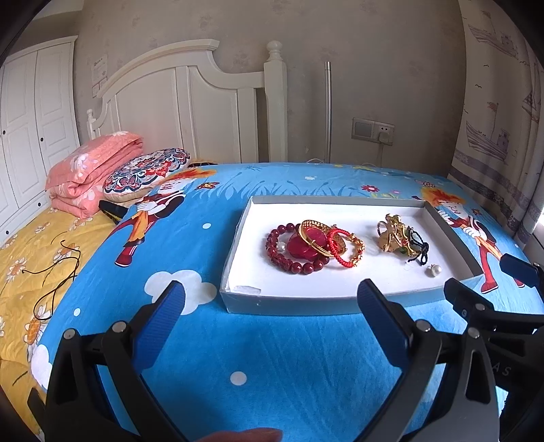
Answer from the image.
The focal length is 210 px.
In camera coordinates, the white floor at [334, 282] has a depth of 203 mm.
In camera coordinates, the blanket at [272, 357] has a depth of 144 mm.
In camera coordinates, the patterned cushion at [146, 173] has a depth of 586 mm.
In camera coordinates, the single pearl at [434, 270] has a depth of 187 mm.
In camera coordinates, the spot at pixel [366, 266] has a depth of 217 mm.
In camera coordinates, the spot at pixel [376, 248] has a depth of 239 mm.
